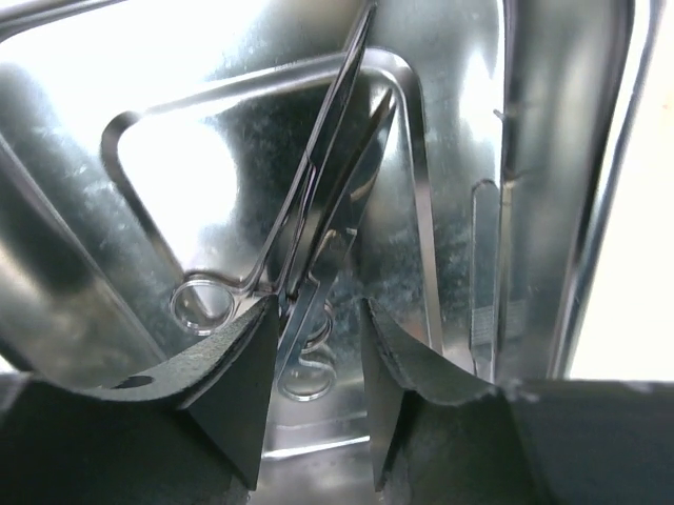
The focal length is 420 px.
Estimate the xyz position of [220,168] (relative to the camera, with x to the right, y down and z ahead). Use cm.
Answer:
(-3.4, -2.7, 12.5)

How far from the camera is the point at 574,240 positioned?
0.369 ft

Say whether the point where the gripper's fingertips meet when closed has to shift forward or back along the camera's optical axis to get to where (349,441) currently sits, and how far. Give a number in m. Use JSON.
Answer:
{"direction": "forward", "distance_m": 0.080}

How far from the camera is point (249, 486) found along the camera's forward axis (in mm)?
103

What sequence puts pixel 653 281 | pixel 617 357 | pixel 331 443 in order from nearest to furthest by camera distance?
pixel 653 281, pixel 617 357, pixel 331 443

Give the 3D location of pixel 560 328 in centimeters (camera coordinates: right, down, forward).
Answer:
(7.2, 2.3, 13.0)

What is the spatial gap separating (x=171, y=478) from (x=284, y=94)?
9.4 cm

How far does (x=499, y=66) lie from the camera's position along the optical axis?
0.366ft

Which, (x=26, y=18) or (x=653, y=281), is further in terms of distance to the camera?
(x=653, y=281)

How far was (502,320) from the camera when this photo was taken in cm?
17.7

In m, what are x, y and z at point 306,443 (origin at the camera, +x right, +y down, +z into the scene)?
(-0.015, 0.104, 0.230)

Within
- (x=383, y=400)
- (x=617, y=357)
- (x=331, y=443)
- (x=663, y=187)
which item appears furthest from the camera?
(x=331, y=443)

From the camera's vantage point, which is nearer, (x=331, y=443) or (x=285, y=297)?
(x=285, y=297)

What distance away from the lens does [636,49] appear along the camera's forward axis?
0.084m

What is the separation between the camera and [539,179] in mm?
133

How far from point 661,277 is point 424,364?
140mm

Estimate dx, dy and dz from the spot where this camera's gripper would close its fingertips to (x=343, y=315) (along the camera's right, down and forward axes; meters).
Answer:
(0.009, 0.006, 0.019)

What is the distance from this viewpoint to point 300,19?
10.2 centimetres

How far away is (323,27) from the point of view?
103mm

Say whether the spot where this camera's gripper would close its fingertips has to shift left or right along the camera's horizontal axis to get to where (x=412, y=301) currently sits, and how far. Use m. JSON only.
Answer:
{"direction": "right", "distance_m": 0.036}

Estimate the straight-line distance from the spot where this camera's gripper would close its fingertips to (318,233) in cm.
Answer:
2.6

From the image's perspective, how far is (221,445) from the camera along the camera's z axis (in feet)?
0.259

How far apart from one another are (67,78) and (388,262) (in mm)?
111

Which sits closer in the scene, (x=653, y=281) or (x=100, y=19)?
(x=100, y=19)

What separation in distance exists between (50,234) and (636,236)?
206 millimetres

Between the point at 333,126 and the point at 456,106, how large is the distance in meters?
0.036

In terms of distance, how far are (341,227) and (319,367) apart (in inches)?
3.04
